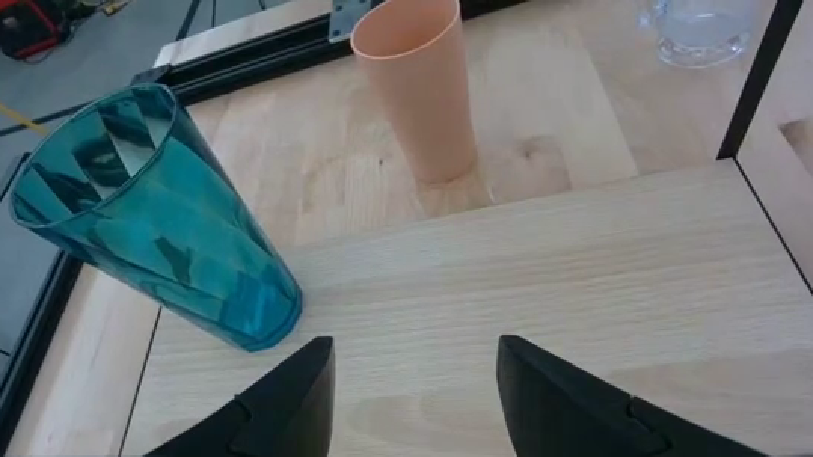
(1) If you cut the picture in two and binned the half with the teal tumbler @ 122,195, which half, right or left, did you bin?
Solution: left
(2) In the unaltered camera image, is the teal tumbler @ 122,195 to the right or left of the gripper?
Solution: left
